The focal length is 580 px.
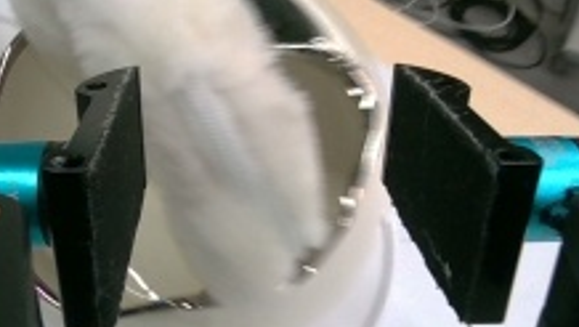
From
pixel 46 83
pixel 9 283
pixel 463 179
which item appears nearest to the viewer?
pixel 9 283

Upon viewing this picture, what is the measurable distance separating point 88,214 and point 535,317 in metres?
0.234

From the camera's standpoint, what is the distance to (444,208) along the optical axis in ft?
0.290

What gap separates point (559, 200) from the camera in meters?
0.082

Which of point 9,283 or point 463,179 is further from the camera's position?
point 463,179

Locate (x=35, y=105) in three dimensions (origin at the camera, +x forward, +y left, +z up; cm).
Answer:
(19.0, 8.7, 2.0)

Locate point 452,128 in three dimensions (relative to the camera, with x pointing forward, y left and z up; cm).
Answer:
(8.6, -2.3, 0.5)

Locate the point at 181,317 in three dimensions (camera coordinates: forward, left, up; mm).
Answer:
(144, 27, -39)

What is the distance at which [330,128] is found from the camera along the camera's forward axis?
16.4cm

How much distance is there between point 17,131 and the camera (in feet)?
0.608

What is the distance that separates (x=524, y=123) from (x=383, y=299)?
158 mm

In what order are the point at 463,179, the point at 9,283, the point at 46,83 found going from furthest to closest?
the point at 46,83 → the point at 463,179 → the point at 9,283

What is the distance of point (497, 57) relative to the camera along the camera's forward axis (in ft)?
4.709

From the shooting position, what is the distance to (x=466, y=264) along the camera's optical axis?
83 millimetres

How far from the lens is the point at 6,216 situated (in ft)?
0.219

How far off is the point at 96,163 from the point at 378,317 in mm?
182

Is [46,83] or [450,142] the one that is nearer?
[450,142]

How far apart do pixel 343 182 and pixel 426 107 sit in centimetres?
6.4

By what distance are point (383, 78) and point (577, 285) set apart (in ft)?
0.913

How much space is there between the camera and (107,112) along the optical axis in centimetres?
8.6

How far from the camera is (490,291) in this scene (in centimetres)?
8.2

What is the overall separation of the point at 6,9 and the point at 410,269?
0.263 m
